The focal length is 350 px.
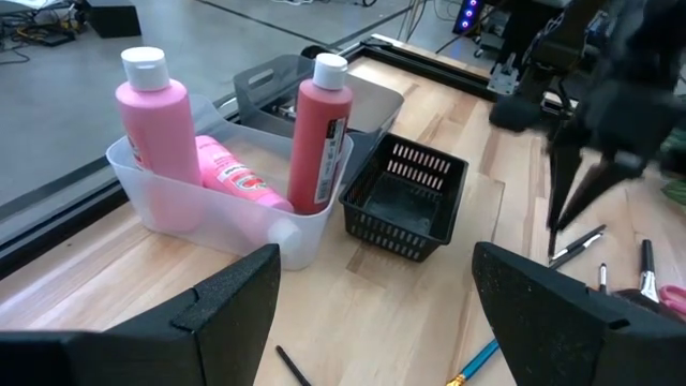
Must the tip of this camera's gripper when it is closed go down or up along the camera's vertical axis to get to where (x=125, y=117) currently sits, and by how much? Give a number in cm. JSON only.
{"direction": "up", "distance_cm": 7.7}

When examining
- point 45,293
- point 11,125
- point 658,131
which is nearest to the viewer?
point 658,131

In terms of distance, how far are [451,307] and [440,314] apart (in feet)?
0.053

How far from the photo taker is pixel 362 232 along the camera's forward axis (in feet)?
1.166

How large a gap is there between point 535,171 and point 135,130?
1.770 feet

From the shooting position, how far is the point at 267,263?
0.092 m

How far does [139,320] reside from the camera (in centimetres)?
6.2

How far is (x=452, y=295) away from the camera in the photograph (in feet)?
1.106

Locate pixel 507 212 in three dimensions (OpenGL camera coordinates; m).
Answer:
(0.212, -0.022, -0.454)

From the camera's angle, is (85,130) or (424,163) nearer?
(424,163)

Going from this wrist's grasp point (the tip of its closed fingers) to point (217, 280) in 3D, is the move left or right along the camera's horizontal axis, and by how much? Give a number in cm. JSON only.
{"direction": "left", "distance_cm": 4.0}

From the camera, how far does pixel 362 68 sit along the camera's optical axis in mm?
736

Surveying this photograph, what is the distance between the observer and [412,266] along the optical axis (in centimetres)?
35.5

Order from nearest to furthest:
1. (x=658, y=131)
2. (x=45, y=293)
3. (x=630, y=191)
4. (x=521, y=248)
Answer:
(x=658, y=131), (x=45, y=293), (x=521, y=248), (x=630, y=191)

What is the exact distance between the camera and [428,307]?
32.2 cm

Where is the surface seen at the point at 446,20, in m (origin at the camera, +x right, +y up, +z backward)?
(1.280, 2.231, -4.393)

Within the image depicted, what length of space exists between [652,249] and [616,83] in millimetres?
303

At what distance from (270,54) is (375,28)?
1.508 meters

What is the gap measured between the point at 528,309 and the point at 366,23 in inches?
171.59

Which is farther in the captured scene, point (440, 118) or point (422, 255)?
point (440, 118)

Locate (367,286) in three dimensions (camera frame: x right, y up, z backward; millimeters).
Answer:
(20, -86, -329)

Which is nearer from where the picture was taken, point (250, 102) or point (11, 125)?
point (250, 102)

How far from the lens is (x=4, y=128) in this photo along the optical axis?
1.774 meters

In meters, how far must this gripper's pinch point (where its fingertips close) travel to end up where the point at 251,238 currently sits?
0.225

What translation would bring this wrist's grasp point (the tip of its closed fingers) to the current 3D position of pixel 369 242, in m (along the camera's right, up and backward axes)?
(0.015, -0.030, -0.259)

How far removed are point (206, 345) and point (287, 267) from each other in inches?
10.53

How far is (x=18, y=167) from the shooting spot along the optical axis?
1.594 m
